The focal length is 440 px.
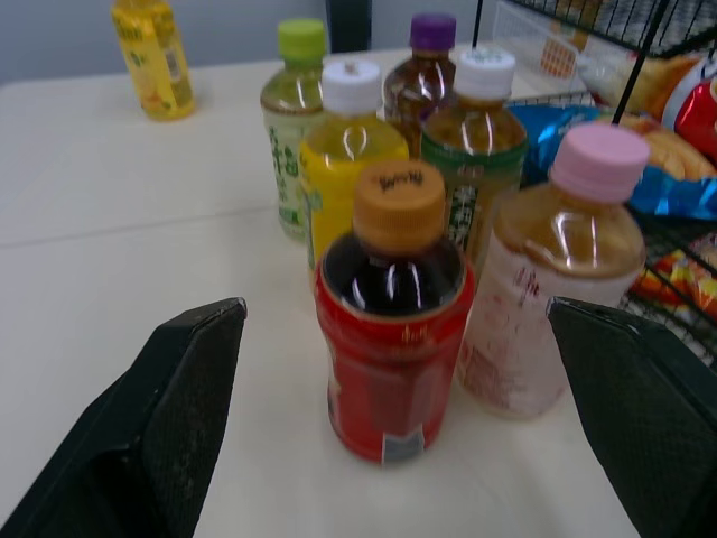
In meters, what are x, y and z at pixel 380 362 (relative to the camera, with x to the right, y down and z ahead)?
(0.008, 0.033, 0.158)

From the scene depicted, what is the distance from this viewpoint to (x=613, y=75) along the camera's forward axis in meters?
0.368

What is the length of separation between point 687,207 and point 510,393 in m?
0.183

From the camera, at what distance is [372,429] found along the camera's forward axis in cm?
19.6

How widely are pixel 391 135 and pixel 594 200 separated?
3.98 inches

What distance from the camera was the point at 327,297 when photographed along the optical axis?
0.511ft

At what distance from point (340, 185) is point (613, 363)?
167 millimetres

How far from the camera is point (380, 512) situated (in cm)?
19.6

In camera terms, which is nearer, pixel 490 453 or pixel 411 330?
pixel 411 330

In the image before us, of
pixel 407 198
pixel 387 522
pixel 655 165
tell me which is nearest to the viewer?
pixel 407 198

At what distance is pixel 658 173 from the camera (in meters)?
0.271

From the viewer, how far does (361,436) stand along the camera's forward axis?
0.669 ft

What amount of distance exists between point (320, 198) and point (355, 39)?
0.626 meters

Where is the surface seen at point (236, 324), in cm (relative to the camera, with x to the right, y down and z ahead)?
(-2.6, 1.2, 9.4)

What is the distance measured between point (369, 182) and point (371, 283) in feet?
0.109

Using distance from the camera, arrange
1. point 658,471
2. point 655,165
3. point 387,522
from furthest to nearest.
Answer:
point 655,165 > point 387,522 > point 658,471

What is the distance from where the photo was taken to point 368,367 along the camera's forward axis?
16.3 centimetres

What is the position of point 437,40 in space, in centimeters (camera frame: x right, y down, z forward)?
(4.9, -14.3, 27.4)

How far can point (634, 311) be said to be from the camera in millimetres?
271

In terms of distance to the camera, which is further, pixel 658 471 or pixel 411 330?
pixel 411 330

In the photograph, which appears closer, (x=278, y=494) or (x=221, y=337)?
(x=221, y=337)

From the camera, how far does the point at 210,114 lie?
0.480 m

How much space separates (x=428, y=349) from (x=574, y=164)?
0.083 meters
